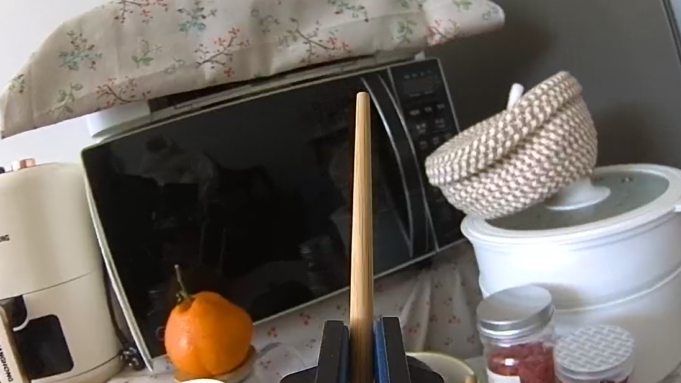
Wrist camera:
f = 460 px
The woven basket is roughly eight centimetres across.
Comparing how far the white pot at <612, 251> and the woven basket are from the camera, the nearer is the white pot.
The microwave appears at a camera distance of forty-nine centimetres.
